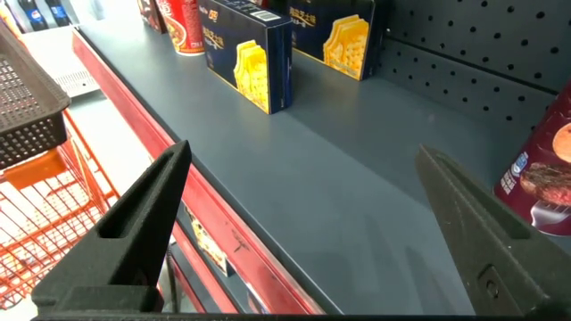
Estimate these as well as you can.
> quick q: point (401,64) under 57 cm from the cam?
yes
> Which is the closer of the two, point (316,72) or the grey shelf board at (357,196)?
grey shelf board at (357,196)
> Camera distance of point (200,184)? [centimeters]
30.5
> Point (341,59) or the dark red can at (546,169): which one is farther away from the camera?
point (341,59)
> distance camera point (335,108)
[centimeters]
38.4
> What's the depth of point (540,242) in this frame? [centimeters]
7.4
